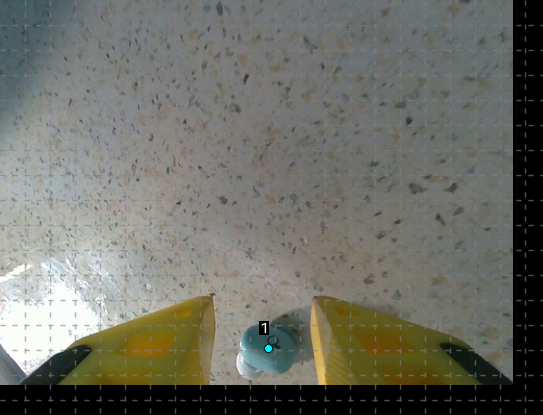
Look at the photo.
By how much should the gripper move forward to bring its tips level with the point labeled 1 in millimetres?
10 millimeters
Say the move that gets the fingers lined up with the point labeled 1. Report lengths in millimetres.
Right: 3 millimeters, down: 29 millimeters
